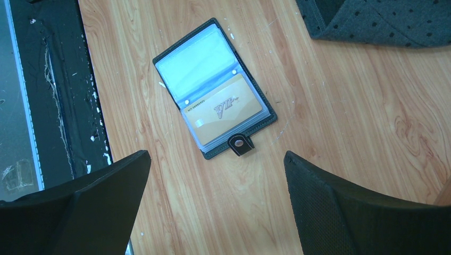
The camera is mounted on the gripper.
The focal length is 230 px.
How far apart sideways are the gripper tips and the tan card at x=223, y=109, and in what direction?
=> Right by 6 mm
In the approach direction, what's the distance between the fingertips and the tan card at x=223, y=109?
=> Roughly 113 mm
